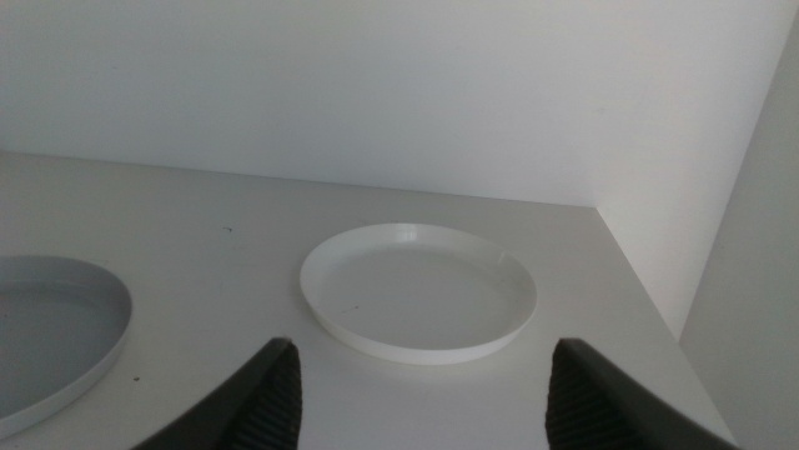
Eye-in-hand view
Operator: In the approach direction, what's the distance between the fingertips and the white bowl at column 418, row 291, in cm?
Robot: About 31.2cm
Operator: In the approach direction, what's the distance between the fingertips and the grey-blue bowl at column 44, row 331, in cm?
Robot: About 22.5cm
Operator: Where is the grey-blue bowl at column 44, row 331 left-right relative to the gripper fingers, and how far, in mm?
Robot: Left 241mm
